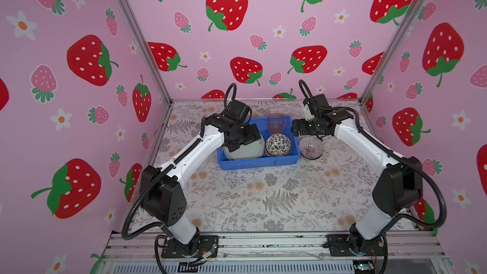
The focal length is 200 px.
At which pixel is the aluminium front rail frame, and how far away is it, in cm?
(123, 254), 74.4 cm
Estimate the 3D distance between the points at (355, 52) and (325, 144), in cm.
49.5
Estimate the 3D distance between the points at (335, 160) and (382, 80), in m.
0.518
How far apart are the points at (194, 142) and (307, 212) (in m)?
0.581
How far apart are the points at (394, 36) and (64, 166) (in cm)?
136.4
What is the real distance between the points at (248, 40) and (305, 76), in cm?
38.2
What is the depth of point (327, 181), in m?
0.921
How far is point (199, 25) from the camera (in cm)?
93.5
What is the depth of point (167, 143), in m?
1.049
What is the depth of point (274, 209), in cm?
84.7
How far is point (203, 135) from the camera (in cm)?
54.8
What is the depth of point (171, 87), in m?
1.198
